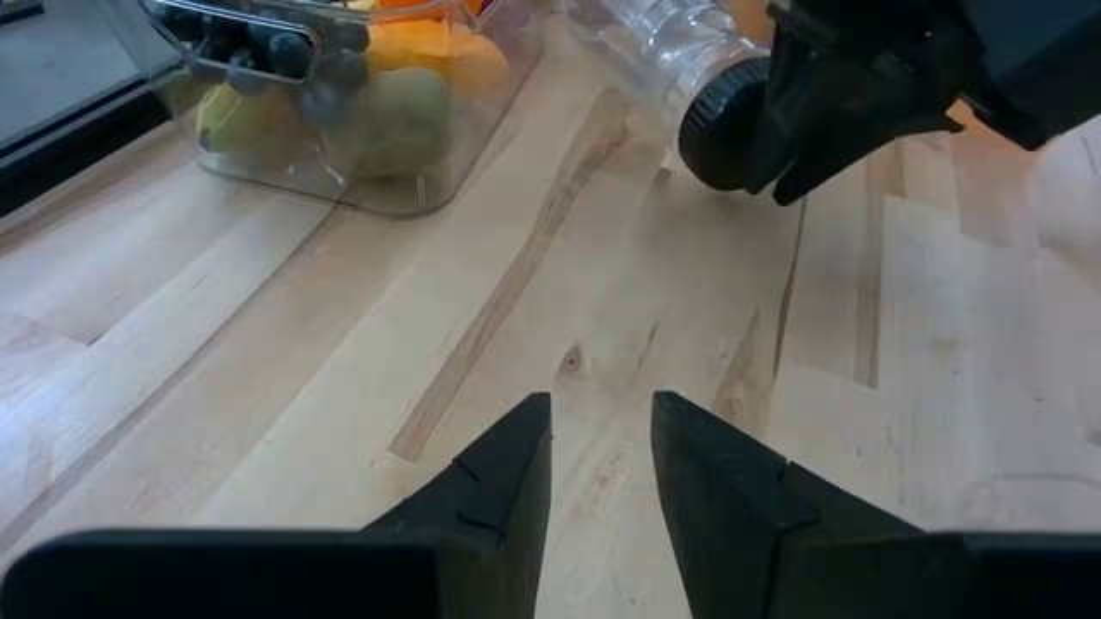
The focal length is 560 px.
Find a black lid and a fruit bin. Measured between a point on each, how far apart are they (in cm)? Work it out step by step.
Black lid: at (725, 110), depth ≈ 26.1 cm
Fruit bin: at (338, 100), depth ≈ 24.5 cm
Difference across the image ≈ 17.6 cm
Depth difference = 26.1 - 24.5 = 1.6 cm
Straight-line distance = √(difference across the image² + depth difference²) = √(17.6² + 1.6²) = 17.7 cm
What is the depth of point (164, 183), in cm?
28.8
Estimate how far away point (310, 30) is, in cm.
20.9
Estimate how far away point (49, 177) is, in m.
0.28
